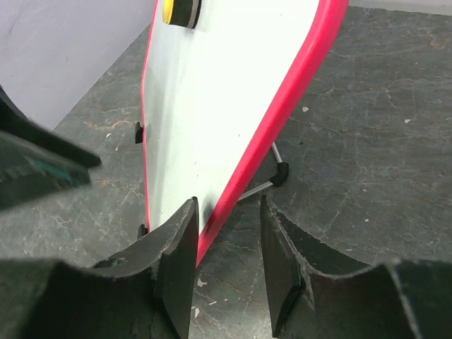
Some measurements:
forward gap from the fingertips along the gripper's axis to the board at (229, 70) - 4.3 cm
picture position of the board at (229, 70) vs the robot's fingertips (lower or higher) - higher
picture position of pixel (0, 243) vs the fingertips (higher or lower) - lower
